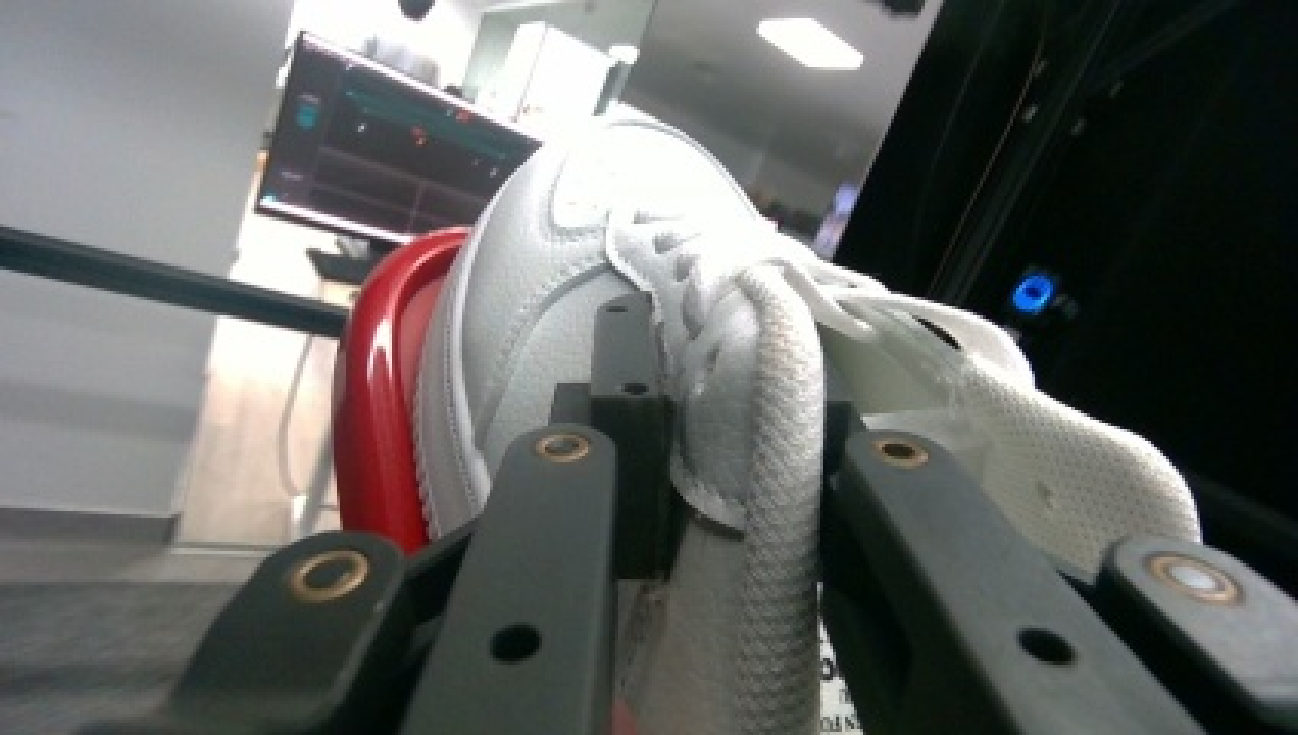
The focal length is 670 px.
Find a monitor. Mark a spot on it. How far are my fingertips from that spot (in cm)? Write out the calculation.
Where the fingertips would meet: pixel (678, 339), depth ≈ 10.8 cm
Monitor: pixel (384, 154), depth ≈ 140.6 cm
Forward = object depth - fingertip depth = 140.6 - 10.8 = 129.8 cm
Right of the fingertips ≈ -56.7 cm
Down from the fingertips ≈ -44.9 cm
Distance = √(forward² + right² + down²) = √(129.8² + (-56.7)² + (-44.9)²) = 148.6 cm
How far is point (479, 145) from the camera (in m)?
1.518
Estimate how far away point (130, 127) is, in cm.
116.3
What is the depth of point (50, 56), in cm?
108.2
